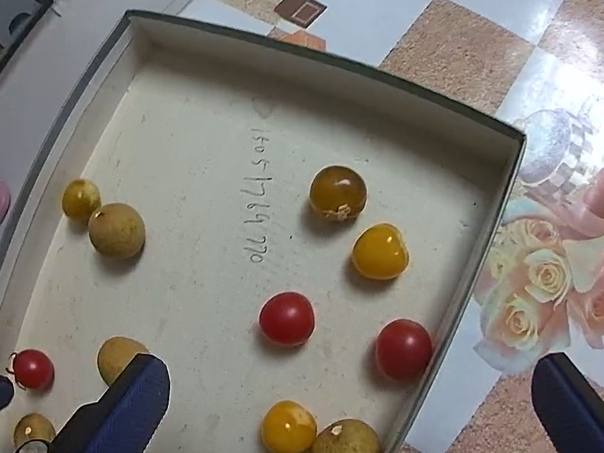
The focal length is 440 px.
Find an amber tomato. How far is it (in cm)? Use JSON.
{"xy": [337, 192], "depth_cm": 16.8}
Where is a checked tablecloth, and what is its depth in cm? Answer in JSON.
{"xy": [572, 36], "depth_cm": 19.7}
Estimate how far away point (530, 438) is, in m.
0.160
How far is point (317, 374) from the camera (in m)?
0.174
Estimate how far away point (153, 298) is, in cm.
18.7
